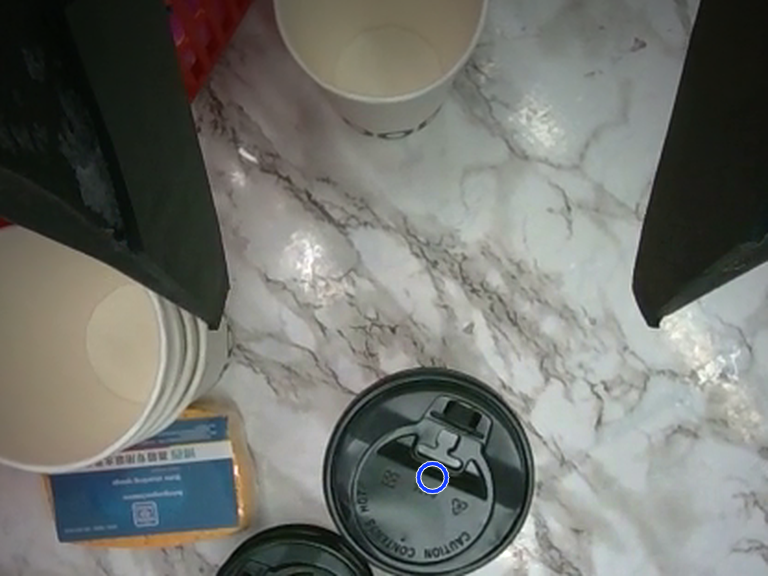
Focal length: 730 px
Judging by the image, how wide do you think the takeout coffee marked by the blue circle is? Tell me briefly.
Probably around 0.088 metres.

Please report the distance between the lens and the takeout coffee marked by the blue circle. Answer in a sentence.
The depth is 0.301 metres.

